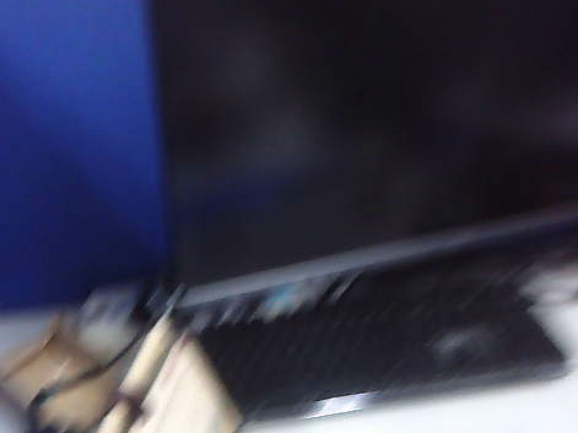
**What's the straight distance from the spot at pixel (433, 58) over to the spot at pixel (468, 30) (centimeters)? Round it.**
4 cm

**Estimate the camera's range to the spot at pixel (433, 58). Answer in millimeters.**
499 mm

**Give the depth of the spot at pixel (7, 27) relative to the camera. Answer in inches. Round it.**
21 in

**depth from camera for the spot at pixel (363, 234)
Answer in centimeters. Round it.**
57 cm

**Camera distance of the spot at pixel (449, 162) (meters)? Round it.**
0.57 m

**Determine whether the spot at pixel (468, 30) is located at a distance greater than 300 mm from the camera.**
Yes

